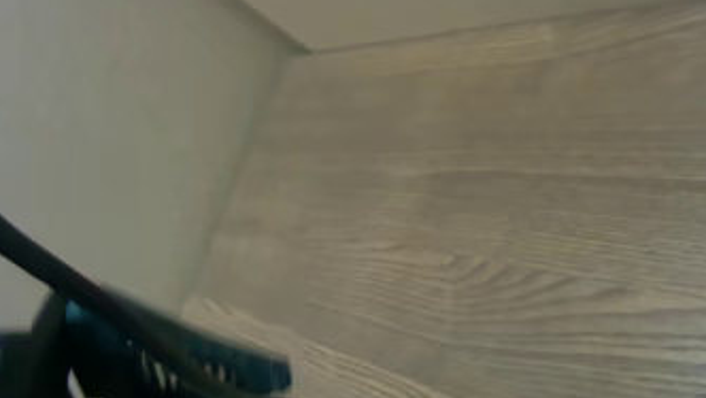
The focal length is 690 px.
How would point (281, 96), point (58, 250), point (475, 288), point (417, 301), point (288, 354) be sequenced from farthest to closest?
point (281, 96)
point (58, 250)
point (288, 354)
point (417, 301)
point (475, 288)

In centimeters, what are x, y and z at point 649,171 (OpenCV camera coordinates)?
(23.6, -2.2, 52.6)

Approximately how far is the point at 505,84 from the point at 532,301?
0.794 ft

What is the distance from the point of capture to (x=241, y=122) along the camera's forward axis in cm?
104.2

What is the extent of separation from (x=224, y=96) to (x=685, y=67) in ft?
2.17

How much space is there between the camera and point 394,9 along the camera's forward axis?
0.81m

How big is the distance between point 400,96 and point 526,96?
0.627 ft

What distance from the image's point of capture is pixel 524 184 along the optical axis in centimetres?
61.9

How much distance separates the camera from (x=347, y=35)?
929 millimetres

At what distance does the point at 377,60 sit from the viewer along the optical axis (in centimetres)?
88.7

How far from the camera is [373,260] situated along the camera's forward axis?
732 millimetres

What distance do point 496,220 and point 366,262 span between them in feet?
0.56

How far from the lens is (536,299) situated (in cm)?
55.6

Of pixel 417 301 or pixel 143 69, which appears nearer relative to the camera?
pixel 417 301

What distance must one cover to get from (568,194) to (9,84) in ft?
2.19

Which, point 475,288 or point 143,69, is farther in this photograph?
point 143,69

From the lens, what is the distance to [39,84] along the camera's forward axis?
0.89 metres

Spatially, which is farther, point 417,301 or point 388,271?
point 388,271

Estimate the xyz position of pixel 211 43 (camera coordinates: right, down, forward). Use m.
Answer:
(-0.192, -0.214, 1.007)

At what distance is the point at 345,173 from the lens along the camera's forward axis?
835mm

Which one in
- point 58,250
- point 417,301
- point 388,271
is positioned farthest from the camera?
point 58,250

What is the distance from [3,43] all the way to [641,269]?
2.477 ft

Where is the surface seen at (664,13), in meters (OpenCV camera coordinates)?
(0.270, -0.160, 0.581)
